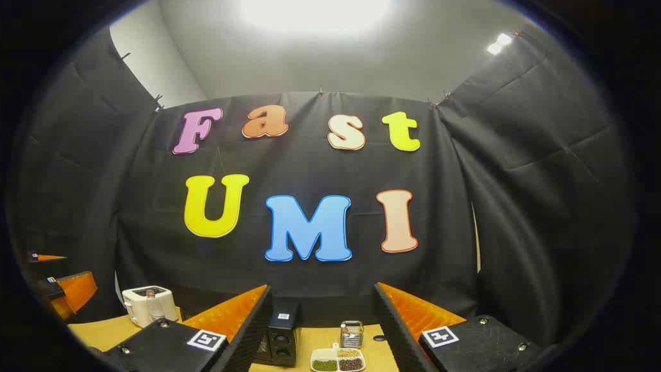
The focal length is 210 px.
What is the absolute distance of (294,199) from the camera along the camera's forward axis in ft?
2.684

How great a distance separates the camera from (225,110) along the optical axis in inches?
39.35

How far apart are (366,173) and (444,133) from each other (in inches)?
21.22

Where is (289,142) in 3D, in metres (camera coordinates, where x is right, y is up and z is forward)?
(-0.185, 0.227, 0.913)

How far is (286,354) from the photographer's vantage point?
0.341 meters

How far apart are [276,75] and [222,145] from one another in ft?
5.849

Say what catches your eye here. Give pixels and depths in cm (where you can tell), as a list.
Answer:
- toaster (148, 305)
- small basket (351, 334): 49.6 cm

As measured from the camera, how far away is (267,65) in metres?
1.956

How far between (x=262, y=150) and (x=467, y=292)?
1.201 metres

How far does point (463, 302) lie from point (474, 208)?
0.492 meters

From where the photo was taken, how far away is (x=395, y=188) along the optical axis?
85.9cm

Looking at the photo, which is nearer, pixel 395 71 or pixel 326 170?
pixel 326 170

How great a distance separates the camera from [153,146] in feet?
2.919

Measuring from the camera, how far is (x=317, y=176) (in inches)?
33.76

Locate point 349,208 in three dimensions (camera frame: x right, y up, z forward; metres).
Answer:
(0.075, -0.100, 0.818)

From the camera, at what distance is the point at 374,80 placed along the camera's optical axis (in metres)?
2.107

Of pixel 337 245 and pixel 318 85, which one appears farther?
pixel 318 85

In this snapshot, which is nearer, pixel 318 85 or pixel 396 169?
pixel 396 169
